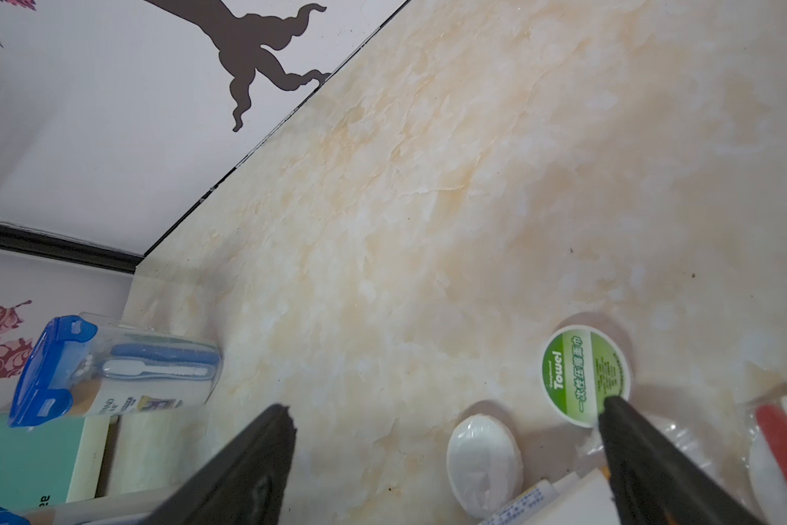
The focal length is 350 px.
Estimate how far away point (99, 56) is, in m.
0.453
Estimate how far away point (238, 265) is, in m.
0.475
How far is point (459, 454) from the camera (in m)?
0.212
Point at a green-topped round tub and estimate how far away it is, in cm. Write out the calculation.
Pixel: (585, 375)
Edge pixels: (550, 401), (614, 343)
Apparent size = √((614 − 550)² + (401 − 343)²) = 86 px
Physical size ≈ 4.7 cm
Distance = focal length × physical size ÷ apparent size = 350 × 4.7 ÷ 86 = 19.1 cm
